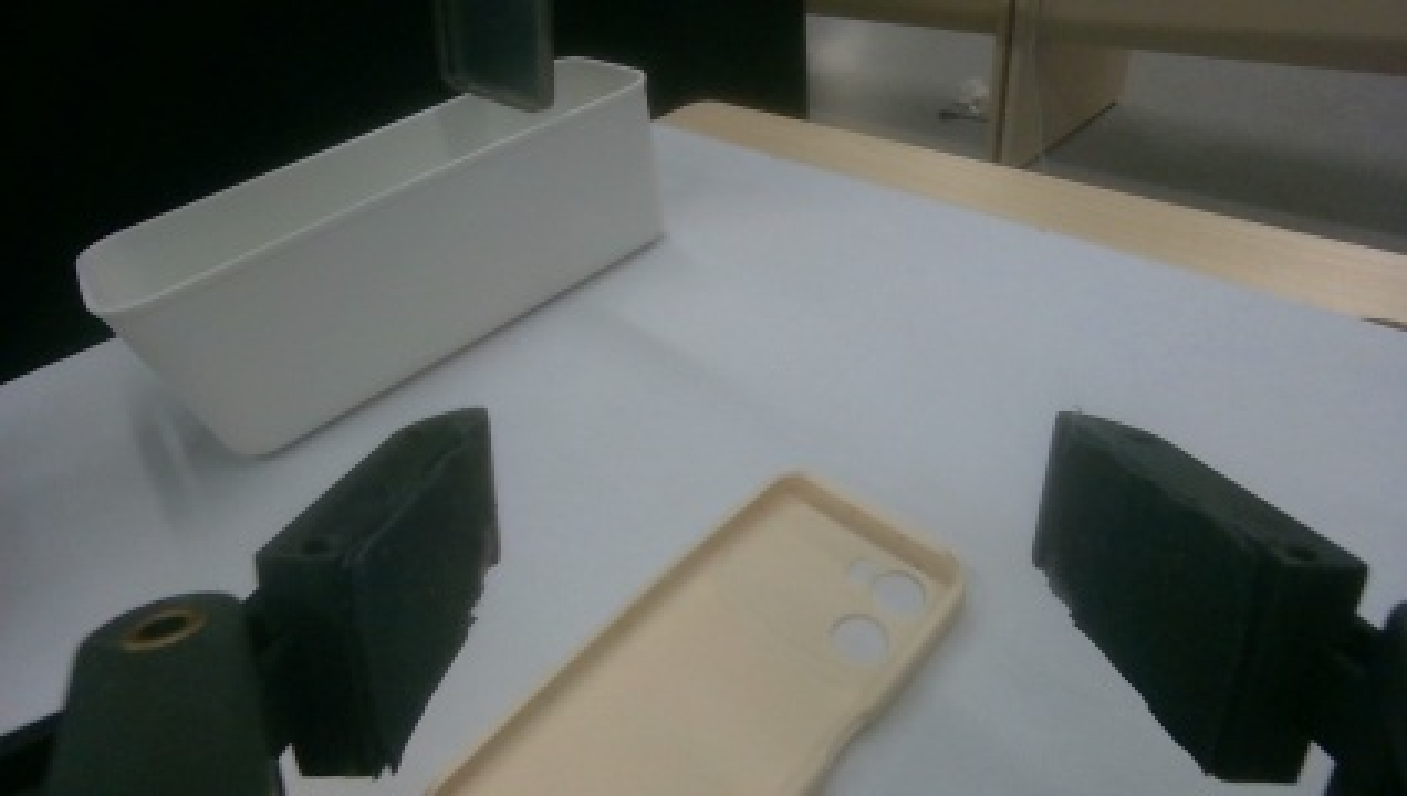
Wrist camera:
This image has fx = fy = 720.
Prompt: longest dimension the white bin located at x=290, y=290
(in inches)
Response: 10.1in.

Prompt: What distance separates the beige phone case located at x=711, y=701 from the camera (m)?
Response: 0.216m.

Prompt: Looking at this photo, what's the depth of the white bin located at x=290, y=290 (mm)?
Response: 312mm.

